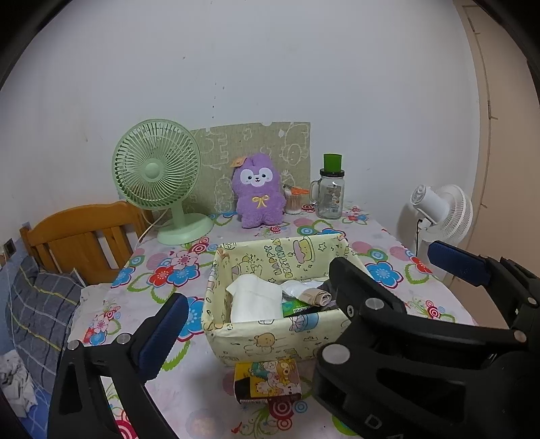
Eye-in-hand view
Give me the depth of the green desk fan located at (157, 176). Answer in m. Leave out the unit.
0.38
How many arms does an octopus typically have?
An octopus typically has eight arms.
Which one is less deep in the scene, the point at (188, 201) or the purple plush toy located at (258, 191)?
purple plush toy located at (258, 191)
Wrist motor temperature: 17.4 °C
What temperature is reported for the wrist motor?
17.4 °C
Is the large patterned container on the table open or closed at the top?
Open at the top
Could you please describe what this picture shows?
The picture shows black gripper parts in front of a flower-patterned table that holds a patterned container, a plush toy, a glass jar and a green fan, with a wooden bench to the left and a white fan to the right.
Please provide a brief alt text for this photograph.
A robot gripper faces a table with a floral cover, fans and assorted household items.
